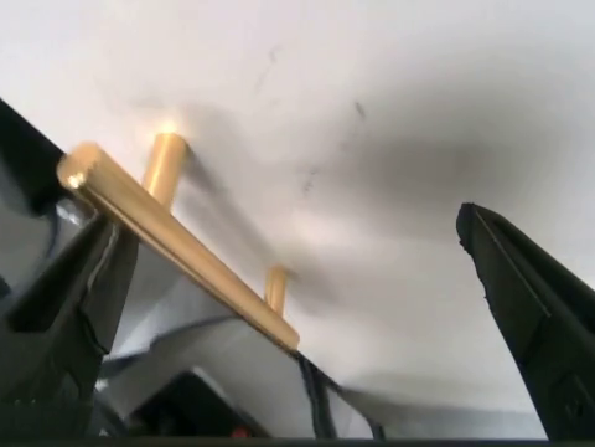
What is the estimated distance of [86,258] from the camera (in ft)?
0.301

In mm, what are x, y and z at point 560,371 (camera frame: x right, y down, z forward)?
(53, 30, 85)

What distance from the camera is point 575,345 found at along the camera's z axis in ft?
0.265

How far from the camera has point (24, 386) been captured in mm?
65

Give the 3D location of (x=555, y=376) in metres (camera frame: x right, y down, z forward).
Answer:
(0.053, 0.032, 0.087)

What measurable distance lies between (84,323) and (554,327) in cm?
9.9

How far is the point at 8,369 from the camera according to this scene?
67mm

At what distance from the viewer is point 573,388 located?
0.081 meters

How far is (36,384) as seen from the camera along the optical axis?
0.067 meters

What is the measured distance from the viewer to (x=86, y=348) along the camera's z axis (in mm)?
86

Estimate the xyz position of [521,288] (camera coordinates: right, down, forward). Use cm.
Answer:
(5.2, 1.5, 9.7)

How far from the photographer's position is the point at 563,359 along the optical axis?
3.32 inches

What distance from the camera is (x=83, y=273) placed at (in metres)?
0.089
